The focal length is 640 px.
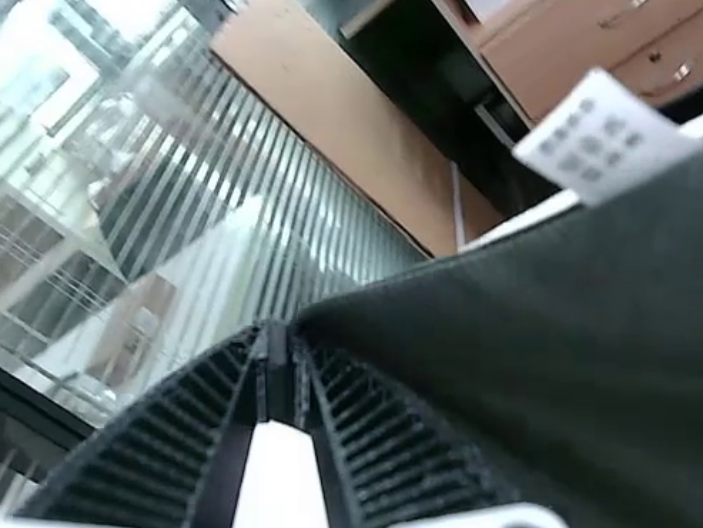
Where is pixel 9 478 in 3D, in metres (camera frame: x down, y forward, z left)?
(0.218, 0.651, 0.348)

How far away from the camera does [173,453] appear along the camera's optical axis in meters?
0.09

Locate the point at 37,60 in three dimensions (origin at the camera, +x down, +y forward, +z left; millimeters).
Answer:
(-367, 1127, 566)

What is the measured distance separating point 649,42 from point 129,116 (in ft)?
4.60

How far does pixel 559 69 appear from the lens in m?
1.85

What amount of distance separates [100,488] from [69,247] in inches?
38.09

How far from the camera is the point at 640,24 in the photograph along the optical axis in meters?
1.76

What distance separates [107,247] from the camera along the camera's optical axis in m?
1.03

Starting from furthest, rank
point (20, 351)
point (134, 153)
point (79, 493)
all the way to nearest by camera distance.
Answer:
point (134, 153) > point (20, 351) > point (79, 493)

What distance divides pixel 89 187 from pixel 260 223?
462 millimetres

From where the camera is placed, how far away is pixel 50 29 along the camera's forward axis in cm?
119.9

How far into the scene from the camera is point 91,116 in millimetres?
1175

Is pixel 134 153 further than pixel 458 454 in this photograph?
Yes

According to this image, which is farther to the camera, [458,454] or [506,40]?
[506,40]

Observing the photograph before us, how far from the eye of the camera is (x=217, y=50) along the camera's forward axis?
1.72 m

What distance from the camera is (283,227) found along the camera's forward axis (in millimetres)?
1543

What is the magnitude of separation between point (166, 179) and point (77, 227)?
0.947ft
